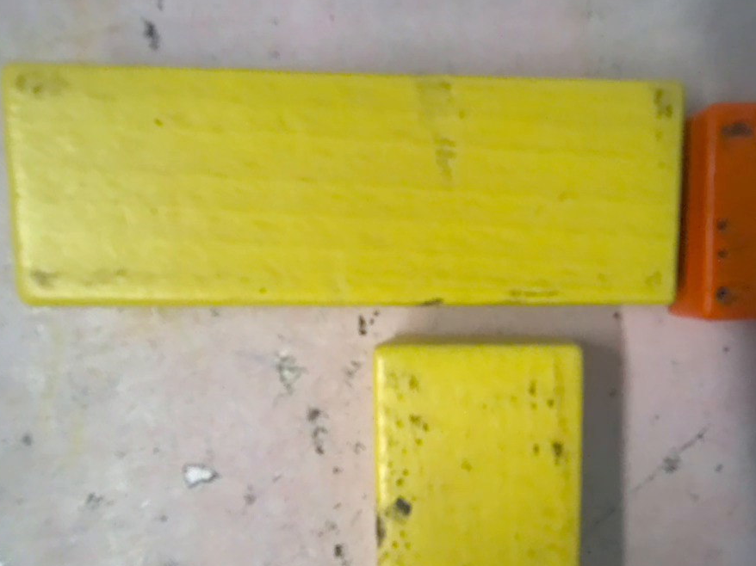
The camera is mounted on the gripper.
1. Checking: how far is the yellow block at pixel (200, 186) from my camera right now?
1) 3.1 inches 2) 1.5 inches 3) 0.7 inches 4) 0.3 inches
1
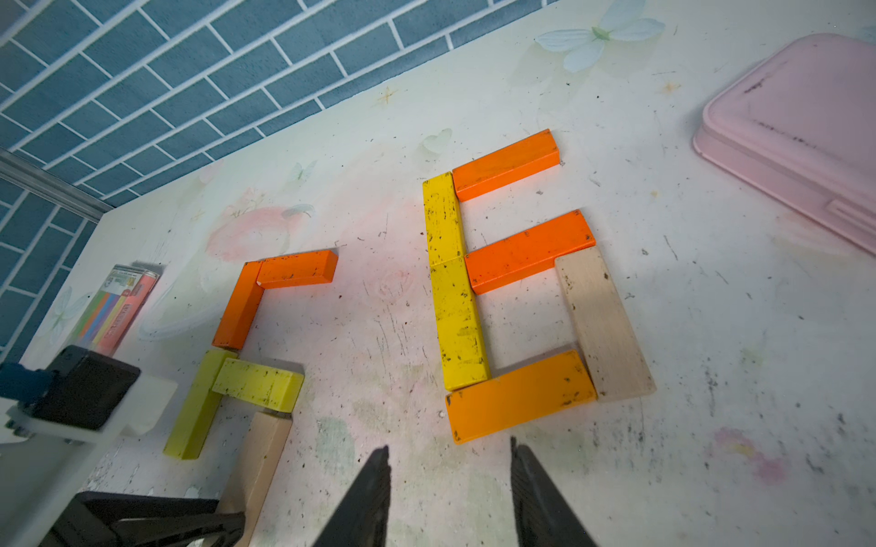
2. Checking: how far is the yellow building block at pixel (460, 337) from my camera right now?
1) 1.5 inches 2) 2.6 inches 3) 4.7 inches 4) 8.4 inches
4
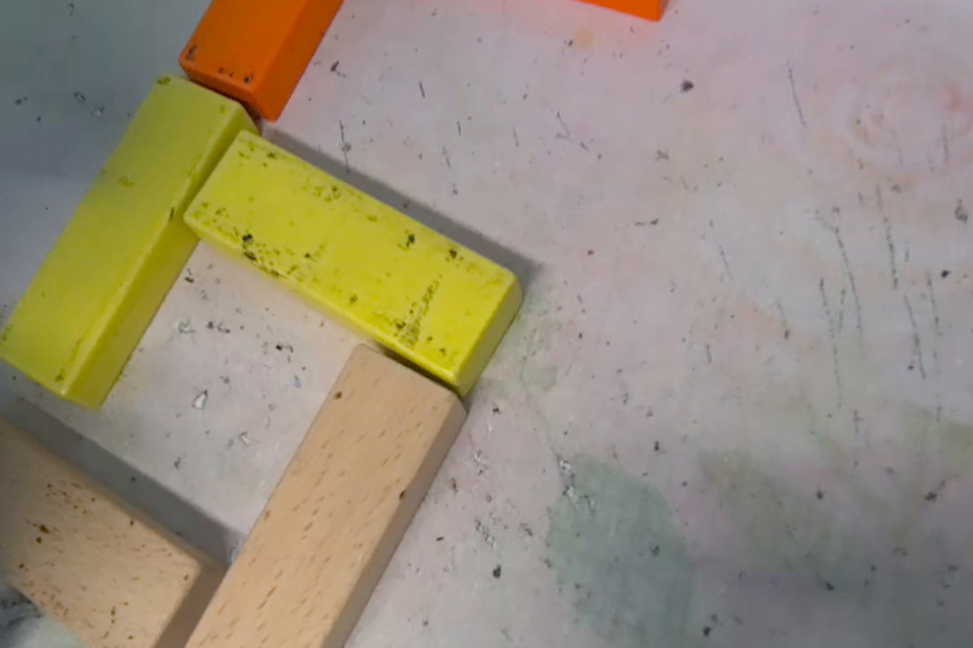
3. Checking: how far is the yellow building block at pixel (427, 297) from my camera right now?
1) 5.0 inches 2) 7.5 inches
2
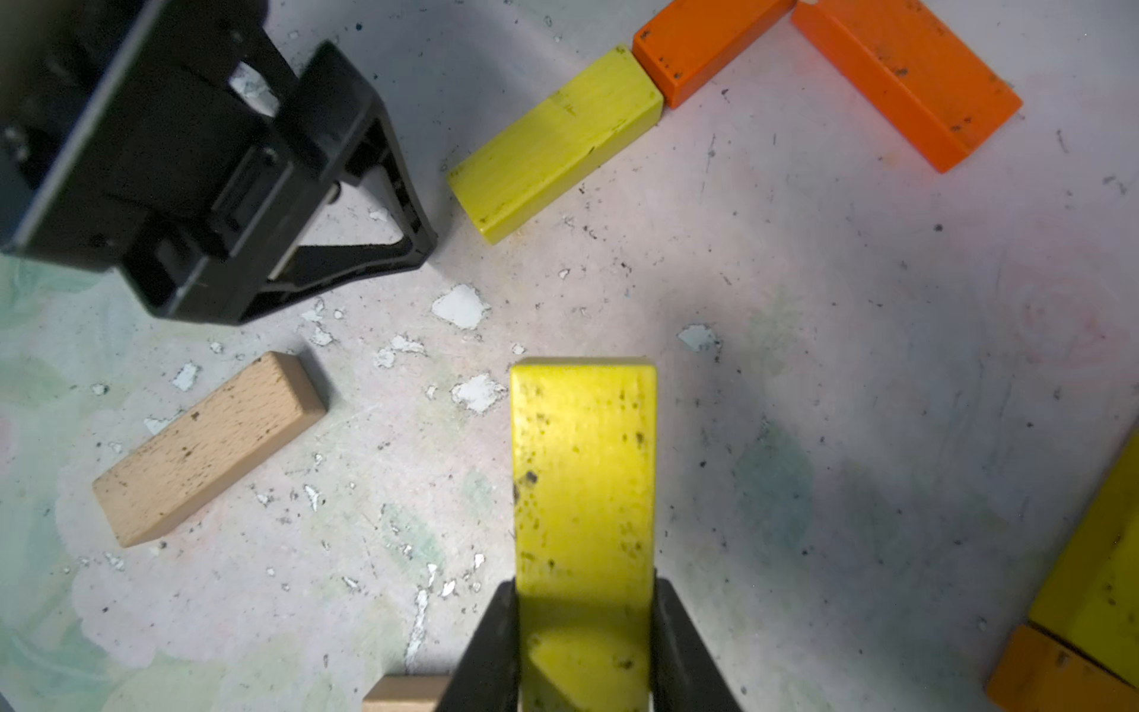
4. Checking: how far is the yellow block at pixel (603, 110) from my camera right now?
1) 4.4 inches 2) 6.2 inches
2
